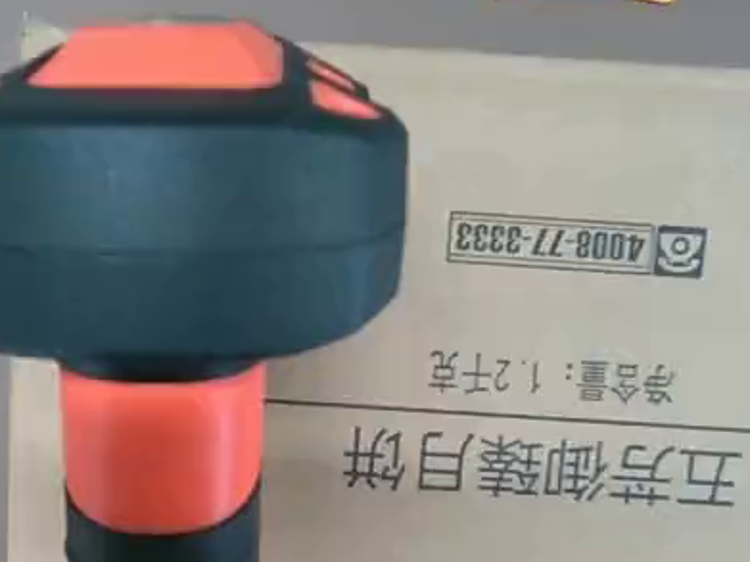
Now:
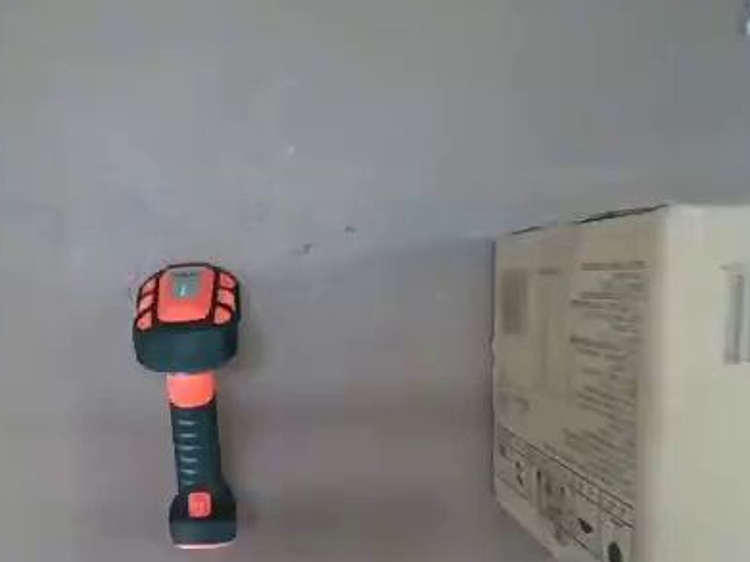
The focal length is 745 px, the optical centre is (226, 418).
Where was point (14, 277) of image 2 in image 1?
out of view
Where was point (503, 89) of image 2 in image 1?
[148, 7]
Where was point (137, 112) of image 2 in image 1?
out of view
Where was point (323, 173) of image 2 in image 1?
out of view
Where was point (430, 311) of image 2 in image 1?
hidden
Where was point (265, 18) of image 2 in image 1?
out of view
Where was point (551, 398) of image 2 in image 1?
hidden
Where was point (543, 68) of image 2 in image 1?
out of view
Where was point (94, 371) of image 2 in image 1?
out of view
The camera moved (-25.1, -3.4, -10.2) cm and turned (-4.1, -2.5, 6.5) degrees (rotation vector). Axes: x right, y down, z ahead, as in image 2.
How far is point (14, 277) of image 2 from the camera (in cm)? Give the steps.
In image 1: out of view, so can't triangulate
Estimated depth ~ 55.7 cm
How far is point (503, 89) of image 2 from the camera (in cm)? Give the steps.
In image 1: (148, 7)
Lens distortion: small
With the camera's turn undone = (148, 7) rotated by (4.1, 2.5, -6.5) degrees = (127, -53)
Disparity in x = 127 - 503 = -376 px
Pixels from centre = 127 - 226 = -99 px
Depth = (focal length * move right - pixels from centre * move ahead) / disparity = (745 * (-25.1) - (-99) * (-10.2)) / (-376) = (-18699.5 - 1009.8) / (-376) = -19709.3 / (-376) = 52.4 cm
